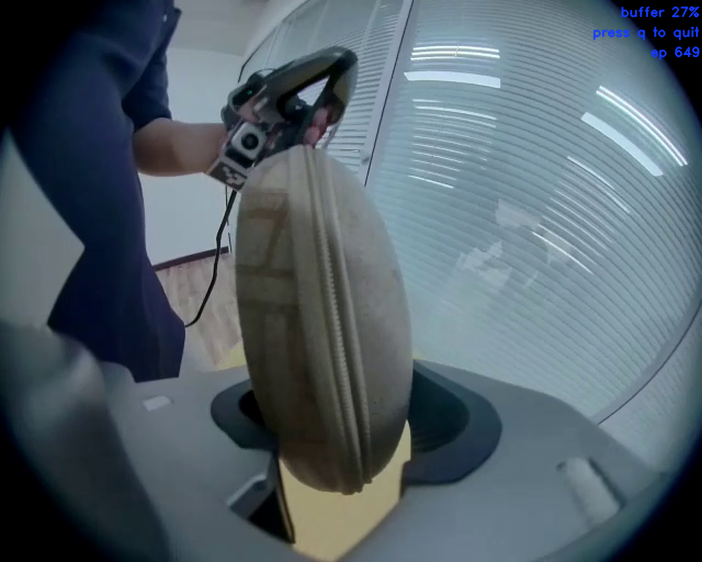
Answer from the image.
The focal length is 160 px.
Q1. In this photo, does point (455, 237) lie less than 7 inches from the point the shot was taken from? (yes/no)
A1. No

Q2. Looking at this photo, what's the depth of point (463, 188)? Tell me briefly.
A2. Looks like 12 inches.

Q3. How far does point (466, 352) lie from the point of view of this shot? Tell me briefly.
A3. 16 inches, roughly.

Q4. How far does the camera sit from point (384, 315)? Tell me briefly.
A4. Close to 3 inches.

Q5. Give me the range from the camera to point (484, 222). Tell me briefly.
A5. Roughly 12 inches.

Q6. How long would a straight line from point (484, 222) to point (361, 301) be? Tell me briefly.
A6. Around 16 inches, point to point.

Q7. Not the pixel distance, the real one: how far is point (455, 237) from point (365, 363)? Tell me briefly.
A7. roughly 16 inches

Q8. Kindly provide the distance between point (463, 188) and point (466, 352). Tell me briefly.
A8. Somewhere around 17 inches.

